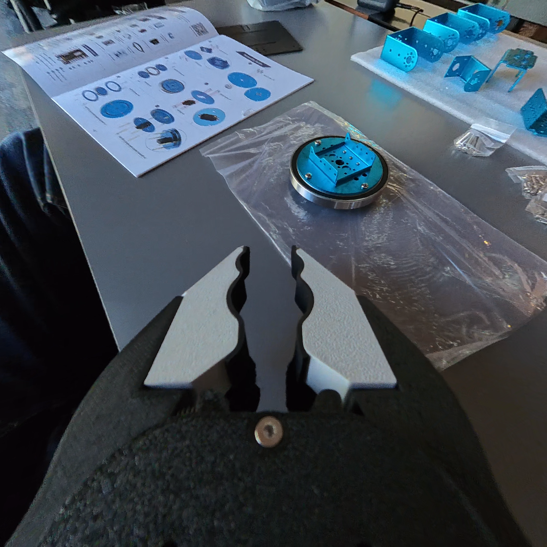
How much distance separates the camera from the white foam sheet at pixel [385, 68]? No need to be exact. I'd say 34 cm.
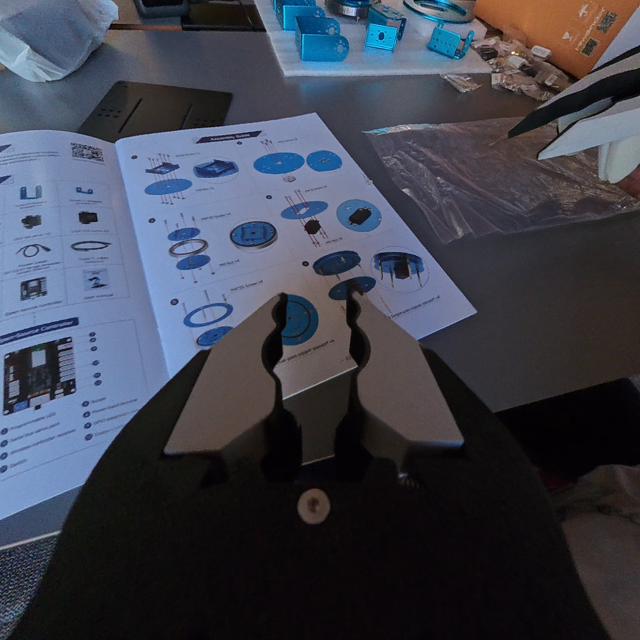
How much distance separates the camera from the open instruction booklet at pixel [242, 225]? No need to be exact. I'd say 22 cm.
